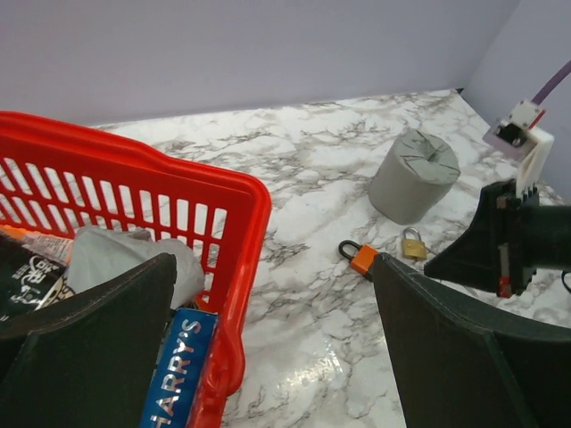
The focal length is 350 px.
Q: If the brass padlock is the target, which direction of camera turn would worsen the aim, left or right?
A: Left
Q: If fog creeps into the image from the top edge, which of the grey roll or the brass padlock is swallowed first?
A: The grey roll
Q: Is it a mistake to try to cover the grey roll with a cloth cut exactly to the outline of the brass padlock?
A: Yes
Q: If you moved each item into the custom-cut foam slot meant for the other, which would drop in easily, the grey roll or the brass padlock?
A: The brass padlock
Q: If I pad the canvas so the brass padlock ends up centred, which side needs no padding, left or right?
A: Left
